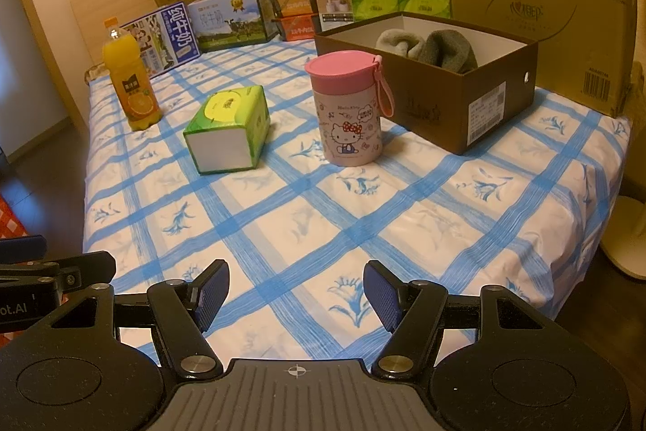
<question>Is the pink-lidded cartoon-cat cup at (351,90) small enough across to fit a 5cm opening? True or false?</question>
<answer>False</answer>
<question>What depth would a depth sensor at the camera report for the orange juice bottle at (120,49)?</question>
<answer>63.7cm</answer>
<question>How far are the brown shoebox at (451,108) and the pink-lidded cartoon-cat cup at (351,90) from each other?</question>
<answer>13.5cm</answer>
